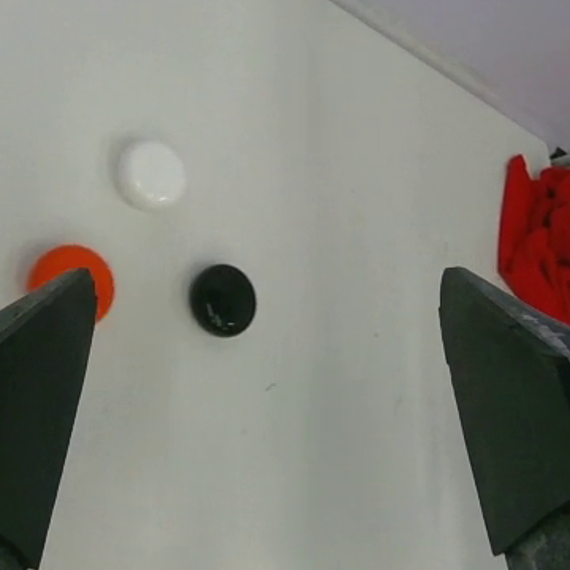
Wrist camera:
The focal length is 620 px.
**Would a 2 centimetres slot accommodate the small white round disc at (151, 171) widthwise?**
No

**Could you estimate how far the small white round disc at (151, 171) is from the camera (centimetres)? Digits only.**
40.0

